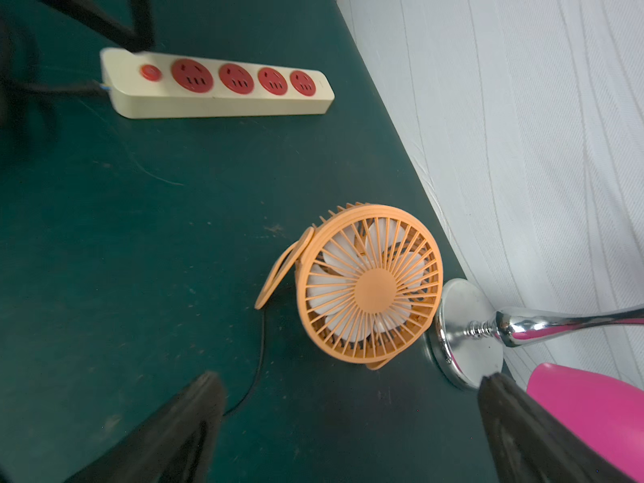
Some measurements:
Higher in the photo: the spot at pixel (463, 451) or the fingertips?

the fingertips

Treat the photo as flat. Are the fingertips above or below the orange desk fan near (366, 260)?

below

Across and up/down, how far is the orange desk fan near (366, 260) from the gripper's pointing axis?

1.7 centimeters right, then 3.6 centimeters down

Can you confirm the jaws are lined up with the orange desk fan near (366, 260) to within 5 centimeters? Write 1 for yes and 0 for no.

1

